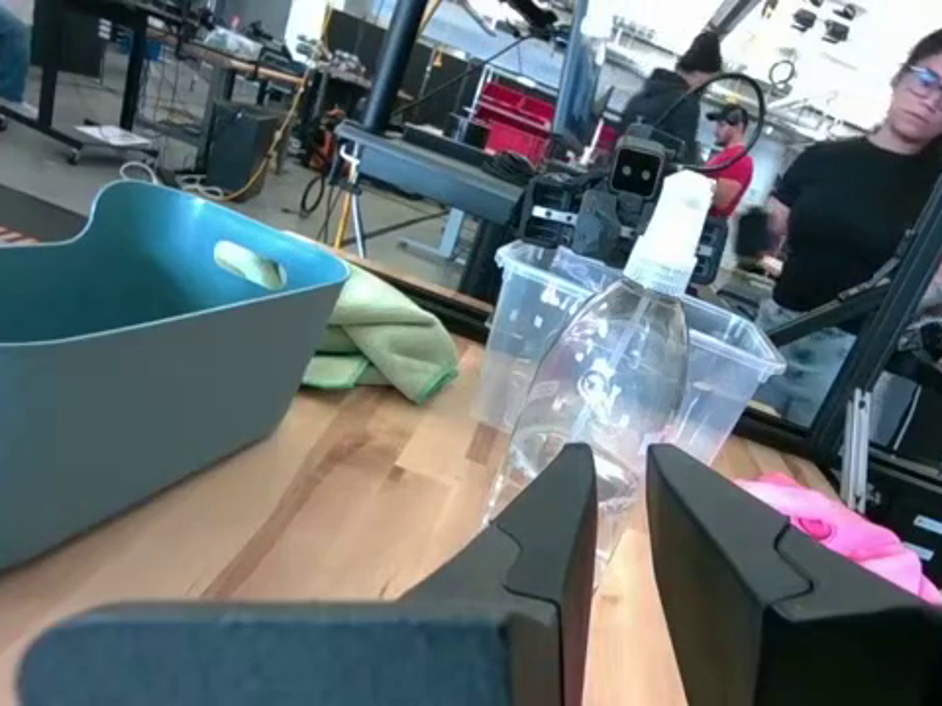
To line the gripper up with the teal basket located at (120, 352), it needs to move 7.3 inches to the left.
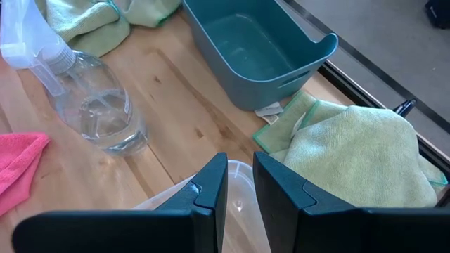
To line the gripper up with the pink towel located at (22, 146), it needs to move 13.4 inches to the left.
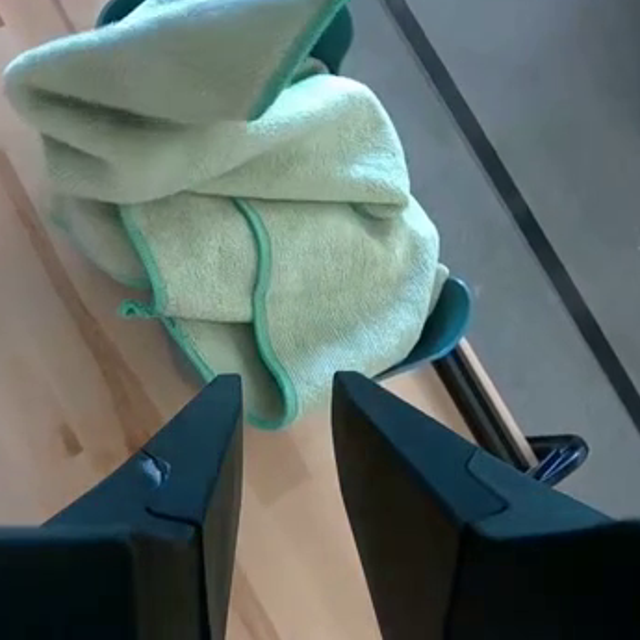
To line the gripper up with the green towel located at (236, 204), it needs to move 0.6 inches to the left.
